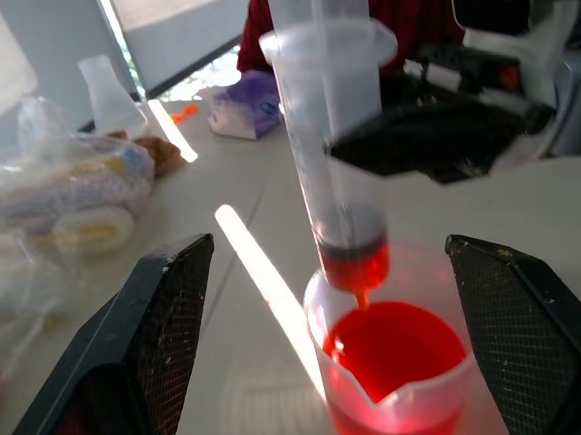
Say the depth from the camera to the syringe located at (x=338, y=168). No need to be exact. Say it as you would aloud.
Fifteen centimetres.
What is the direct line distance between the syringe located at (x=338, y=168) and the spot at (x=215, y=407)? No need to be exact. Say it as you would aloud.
Twenty-one centimetres.
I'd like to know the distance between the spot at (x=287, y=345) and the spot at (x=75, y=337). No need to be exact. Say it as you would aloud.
Twenty-seven centimetres.
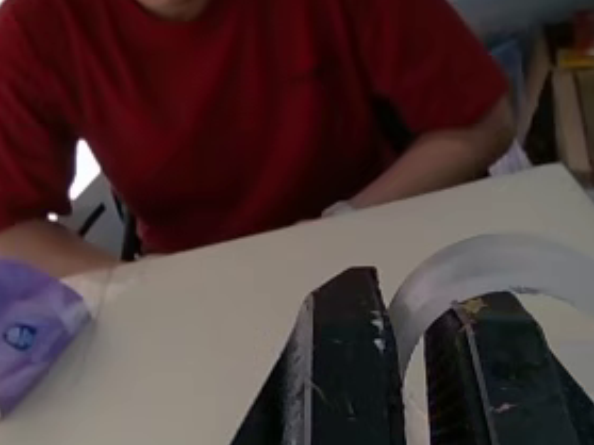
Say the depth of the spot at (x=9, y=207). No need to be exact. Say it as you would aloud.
One hundred centimetres.
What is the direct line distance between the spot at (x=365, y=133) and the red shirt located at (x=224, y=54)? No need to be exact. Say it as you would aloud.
Eighteen centimetres.
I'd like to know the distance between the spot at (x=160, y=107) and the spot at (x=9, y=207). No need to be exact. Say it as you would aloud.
Twenty-three centimetres.
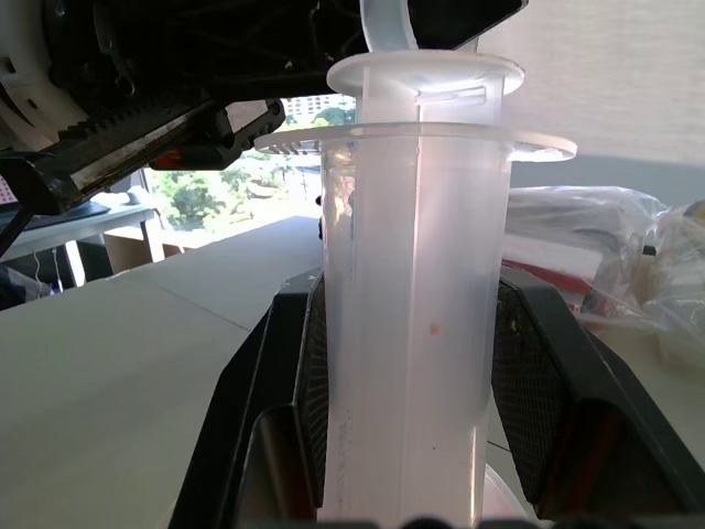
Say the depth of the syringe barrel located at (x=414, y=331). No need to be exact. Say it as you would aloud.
Eight centimetres.
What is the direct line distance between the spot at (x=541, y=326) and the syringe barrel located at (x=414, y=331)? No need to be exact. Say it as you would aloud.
Two centimetres.
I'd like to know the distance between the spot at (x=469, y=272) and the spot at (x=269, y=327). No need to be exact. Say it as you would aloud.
Four centimetres.
